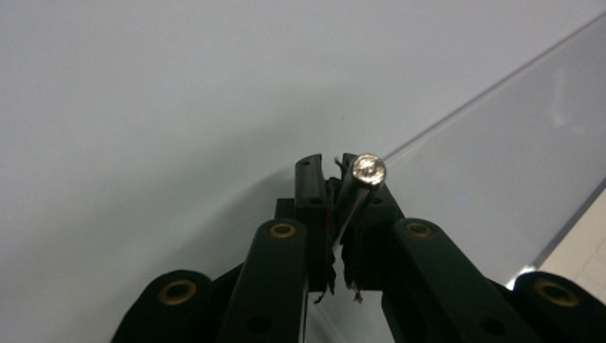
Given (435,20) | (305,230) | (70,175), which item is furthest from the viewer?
(435,20)

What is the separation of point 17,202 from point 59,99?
48 millimetres

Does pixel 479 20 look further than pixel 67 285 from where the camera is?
Yes

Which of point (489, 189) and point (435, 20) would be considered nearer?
point (489, 189)

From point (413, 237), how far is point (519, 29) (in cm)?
17.0

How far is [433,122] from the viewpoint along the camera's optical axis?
0.14 metres

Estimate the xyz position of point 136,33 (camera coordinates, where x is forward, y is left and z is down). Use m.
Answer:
(0.154, 0.084, -0.069)

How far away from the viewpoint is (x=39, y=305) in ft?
0.33

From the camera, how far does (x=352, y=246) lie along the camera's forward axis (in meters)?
0.08

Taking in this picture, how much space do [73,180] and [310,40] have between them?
0.12 m

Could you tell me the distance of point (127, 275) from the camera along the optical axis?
107mm

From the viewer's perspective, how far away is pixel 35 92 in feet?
0.45

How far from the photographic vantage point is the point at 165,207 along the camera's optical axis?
118mm

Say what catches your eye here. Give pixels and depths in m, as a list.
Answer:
- small silver stud (369, 169): 0.070 m

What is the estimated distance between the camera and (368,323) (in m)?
0.09

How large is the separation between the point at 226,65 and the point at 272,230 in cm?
10.4

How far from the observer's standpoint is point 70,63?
0.472 feet

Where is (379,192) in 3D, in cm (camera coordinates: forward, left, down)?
(8.7, -2.1, 0.6)
